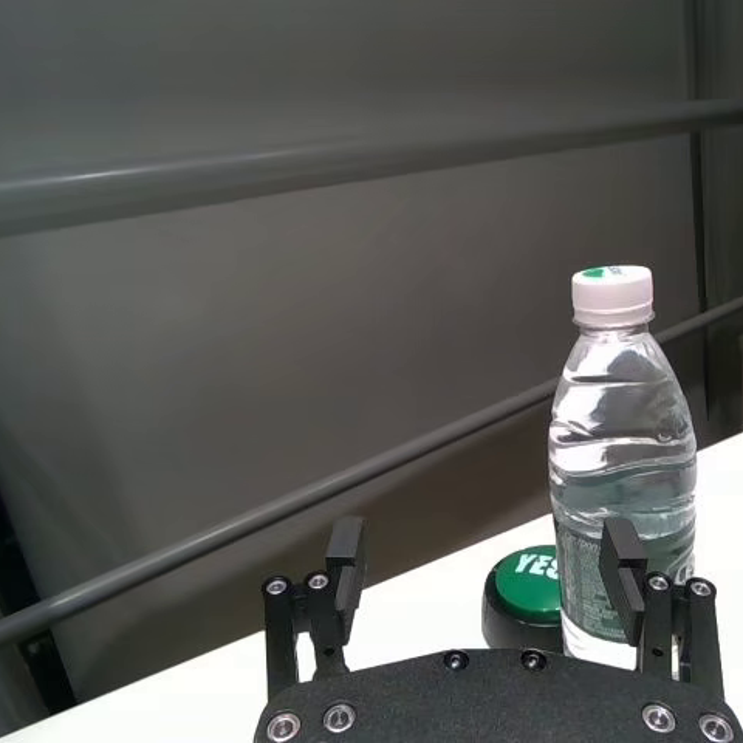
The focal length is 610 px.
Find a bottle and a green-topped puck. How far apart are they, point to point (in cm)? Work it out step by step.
Bottle: pixel (623, 448), depth ≈ 24.0 cm
Green-topped puck: pixel (520, 615), depth ≈ 34.1 cm
Offset across the image ≈ 11.1 cm
Depth offset = 34.1 − 24.0 = 10.1 cm
Distance = √(offset across the image² + depth offset²) = √(11.1² + 10.1²) = 15.0 cm
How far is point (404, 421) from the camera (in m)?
0.938
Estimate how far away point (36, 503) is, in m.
0.675
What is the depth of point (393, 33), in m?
0.827
